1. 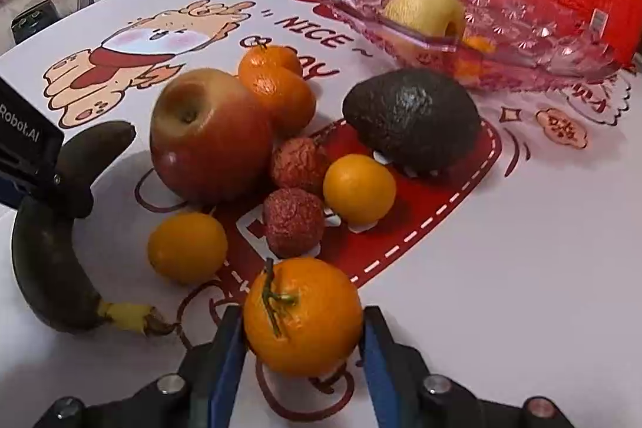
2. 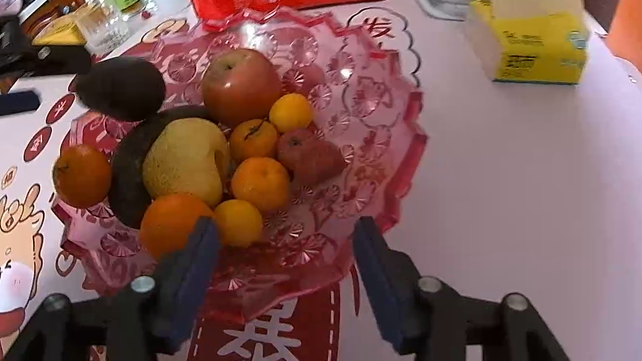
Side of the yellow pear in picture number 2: left.
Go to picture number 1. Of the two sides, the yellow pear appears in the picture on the right.
